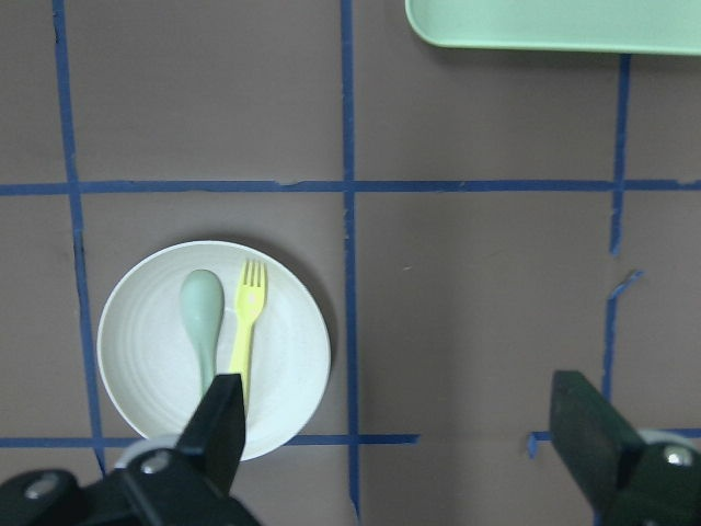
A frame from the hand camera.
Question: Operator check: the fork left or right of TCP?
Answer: Left

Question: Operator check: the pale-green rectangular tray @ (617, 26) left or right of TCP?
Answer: Right

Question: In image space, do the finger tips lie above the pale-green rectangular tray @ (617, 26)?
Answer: No

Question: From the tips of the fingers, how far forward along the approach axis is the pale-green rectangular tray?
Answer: 320 mm

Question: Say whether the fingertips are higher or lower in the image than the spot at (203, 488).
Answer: Higher

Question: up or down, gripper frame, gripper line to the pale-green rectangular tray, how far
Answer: Up: 176 mm

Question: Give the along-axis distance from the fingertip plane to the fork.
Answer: 286 mm

